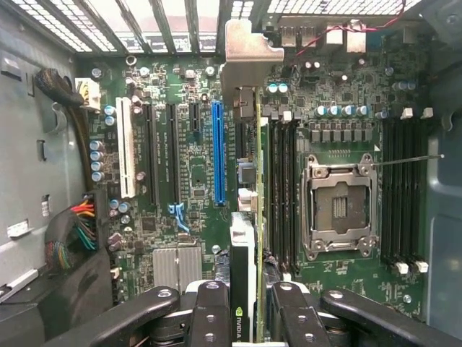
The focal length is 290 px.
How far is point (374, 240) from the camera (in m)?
0.281
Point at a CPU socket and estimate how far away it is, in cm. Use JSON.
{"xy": [339, 193], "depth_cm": 27.3}
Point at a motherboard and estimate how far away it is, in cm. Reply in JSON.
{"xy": [172, 153], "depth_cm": 26.0}
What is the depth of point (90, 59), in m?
0.247
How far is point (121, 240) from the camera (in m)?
0.263
